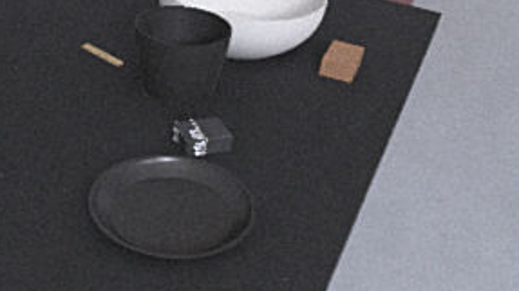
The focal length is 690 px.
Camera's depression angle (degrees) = 32 degrees
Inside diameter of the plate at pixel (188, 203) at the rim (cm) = 16.5 cm
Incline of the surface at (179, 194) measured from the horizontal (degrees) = 0 degrees
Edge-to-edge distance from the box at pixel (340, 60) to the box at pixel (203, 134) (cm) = 24.0 cm
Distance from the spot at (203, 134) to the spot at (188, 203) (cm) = 11.3 cm
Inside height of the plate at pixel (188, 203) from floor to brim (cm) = 1.6 cm
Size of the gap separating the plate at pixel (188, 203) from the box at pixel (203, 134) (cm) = 2.4 cm
